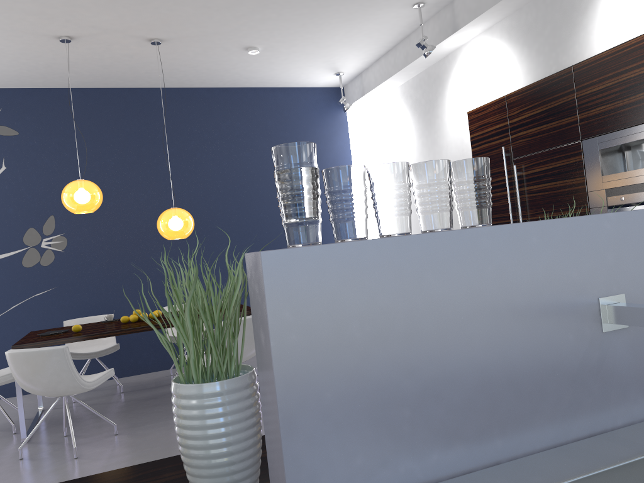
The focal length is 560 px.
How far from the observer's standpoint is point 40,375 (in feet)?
12.9

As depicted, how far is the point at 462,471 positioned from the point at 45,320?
6505 mm

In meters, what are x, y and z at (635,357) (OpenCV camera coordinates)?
(0.58, 0.22, 1.04)

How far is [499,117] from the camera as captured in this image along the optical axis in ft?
17.3

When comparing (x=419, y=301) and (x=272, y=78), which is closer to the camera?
(x=419, y=301)

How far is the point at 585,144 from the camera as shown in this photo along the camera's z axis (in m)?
4.36

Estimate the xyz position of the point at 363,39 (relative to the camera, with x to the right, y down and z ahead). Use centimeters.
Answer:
(45, -221, 612)

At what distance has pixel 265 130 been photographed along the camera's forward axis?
7441mm

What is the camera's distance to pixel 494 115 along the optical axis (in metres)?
5.33

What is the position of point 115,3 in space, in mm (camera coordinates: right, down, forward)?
(-1721, -1983, 4645)

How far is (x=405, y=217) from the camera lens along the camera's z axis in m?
0.91

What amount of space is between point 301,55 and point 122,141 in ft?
7.94

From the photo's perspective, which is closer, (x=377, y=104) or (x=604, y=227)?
(x=604, y=227)

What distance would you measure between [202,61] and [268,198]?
195 cm

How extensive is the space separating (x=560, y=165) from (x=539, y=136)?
1.13ft

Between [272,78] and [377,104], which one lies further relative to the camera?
[377,104]

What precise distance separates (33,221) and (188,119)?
7.22 feet

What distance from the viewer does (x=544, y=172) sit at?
4.79 m

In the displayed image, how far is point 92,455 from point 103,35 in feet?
12.2

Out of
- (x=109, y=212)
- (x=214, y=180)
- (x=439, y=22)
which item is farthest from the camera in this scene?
(x=214, y=180)

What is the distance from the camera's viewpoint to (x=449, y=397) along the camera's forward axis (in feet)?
2.94

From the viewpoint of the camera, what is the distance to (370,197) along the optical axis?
8132 millimetres

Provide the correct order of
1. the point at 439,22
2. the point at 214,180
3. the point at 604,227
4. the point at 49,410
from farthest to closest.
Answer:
1. the point at 214,180
2. the point at 439,22
3. the point at 49,410
4. the point at 604,227
